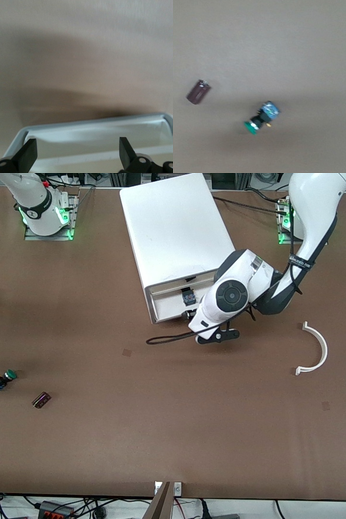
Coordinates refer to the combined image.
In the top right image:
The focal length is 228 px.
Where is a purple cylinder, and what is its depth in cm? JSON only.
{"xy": [198, 91], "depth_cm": 49.8}
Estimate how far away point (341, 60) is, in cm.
48.9
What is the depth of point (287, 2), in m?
0.482
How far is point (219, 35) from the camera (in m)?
0.501
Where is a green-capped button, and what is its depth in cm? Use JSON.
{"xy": [260, 118], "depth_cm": 49.7}
